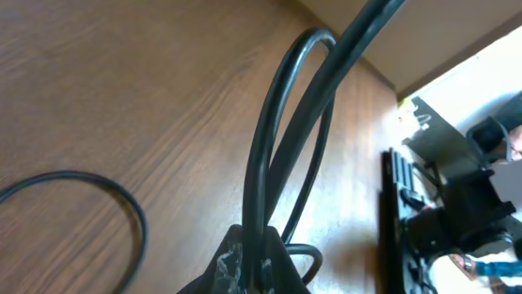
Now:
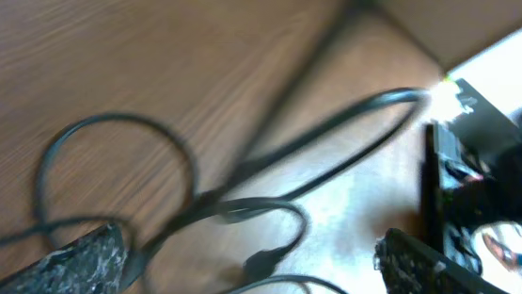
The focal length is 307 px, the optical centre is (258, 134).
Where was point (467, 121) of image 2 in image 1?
[425, 136]
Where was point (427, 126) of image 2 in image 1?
[383, 154]
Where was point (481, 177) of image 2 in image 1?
[434, 206]
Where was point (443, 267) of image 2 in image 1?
on the gripper
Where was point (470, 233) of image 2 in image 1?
[427, 263]
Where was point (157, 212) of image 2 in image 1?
[97, 280]
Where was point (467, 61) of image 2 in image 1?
[419, 87]
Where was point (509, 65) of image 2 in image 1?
[457, 84]
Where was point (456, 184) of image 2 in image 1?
[412, 213]
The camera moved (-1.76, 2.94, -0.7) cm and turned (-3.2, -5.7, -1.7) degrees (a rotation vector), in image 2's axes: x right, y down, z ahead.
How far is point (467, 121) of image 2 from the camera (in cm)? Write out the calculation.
Same point in image 1: (425, 136)
Lens distortion: small
Without the rotation = (425, 136) rotated by (3.2, 5.7, 1.7) degrees = (467, 124)
Disparity in y = 124 - 121 = 3 px, too small to triangulate
Estimated depth ~ 249.3 cm
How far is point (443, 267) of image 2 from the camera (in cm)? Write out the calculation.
Same point in image 1: it moves with the camera, so can't triangulate
Estimated depth ~ 6.9 cm
